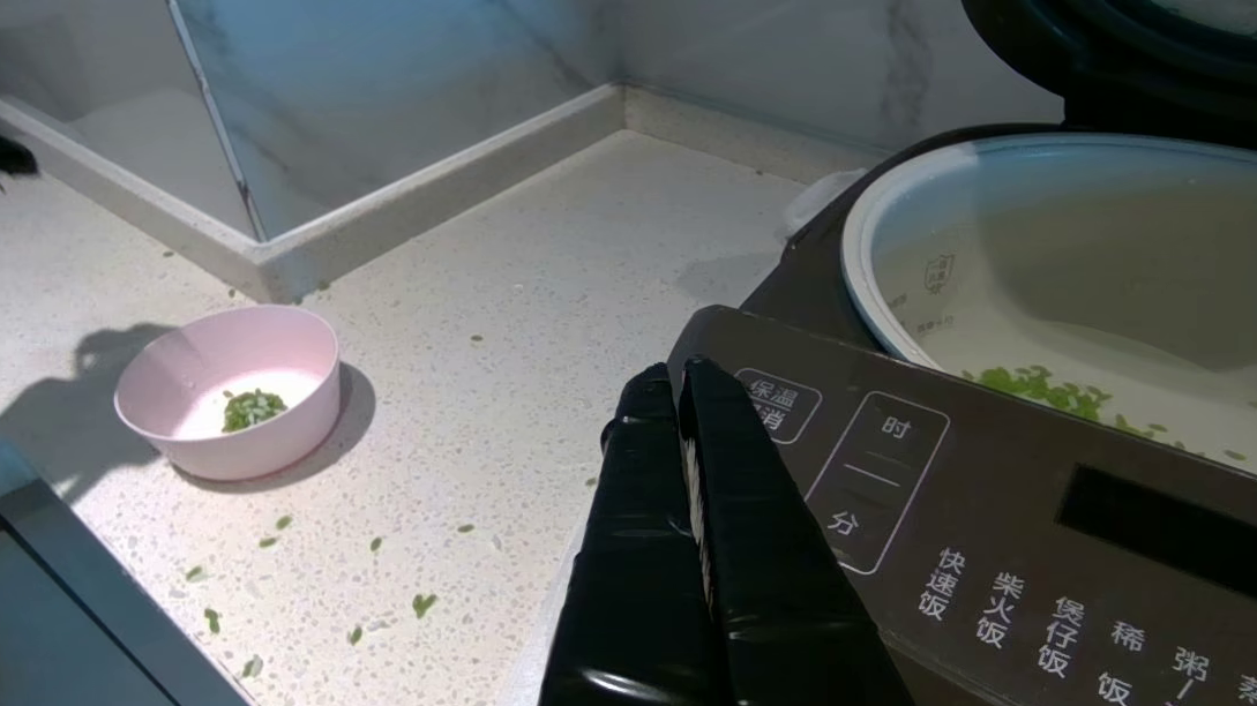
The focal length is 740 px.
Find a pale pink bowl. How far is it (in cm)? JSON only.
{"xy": [262, 347], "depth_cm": 46.8}
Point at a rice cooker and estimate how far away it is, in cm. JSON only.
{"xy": [1104, 261], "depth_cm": 35.4}
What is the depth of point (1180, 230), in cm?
33.3
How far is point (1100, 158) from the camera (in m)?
0.329
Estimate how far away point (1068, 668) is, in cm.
12.6
